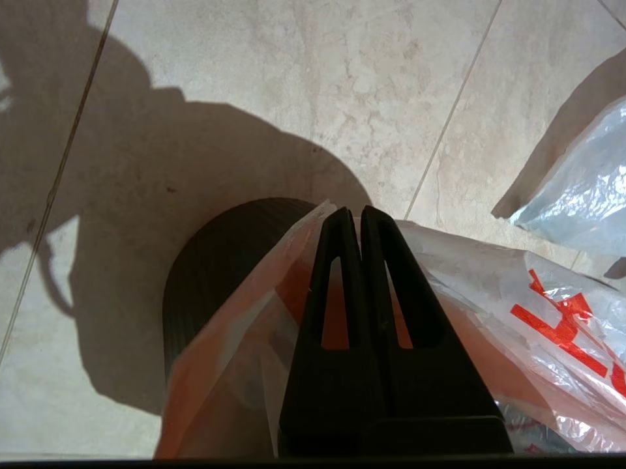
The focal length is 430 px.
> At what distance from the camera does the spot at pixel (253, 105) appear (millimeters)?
349mm
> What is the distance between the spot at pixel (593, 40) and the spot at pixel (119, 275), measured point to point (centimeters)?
55.5cm
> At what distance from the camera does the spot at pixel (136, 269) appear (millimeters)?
349mm
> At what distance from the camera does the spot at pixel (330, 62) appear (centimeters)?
36.3cm
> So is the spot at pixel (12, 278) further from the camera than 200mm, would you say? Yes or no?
yes
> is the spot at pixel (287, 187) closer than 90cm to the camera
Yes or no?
yes
